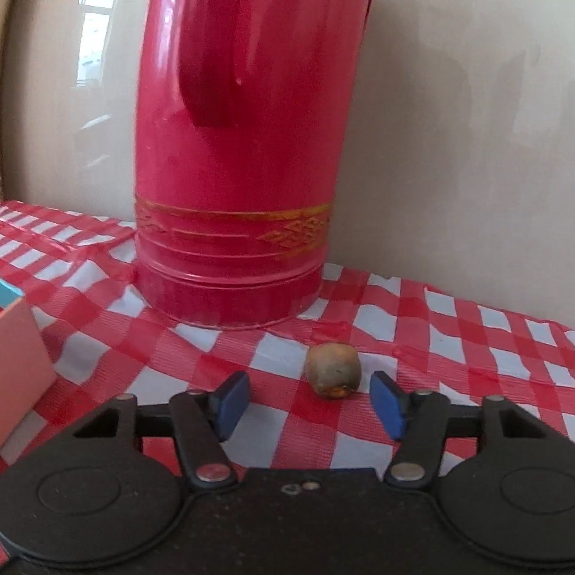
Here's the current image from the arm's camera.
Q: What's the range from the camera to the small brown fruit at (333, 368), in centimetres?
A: Around 16.3 cm
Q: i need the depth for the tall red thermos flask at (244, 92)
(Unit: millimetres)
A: Around 132 mm
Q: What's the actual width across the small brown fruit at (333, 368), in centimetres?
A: Around 2.9 cm
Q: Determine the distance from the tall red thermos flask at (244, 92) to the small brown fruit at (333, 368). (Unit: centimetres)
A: Around 14.2 cm
